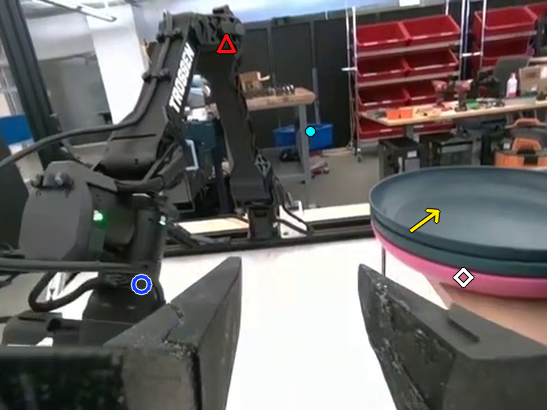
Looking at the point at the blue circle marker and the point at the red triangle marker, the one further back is the point at the red triangle marker.
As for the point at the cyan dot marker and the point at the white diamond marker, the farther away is the point at the cyan dot marker.
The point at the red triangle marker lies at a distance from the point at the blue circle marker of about 14.0 in.
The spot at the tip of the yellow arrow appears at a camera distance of 14.4 in.
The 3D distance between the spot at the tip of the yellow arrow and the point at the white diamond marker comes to 5.1 in.
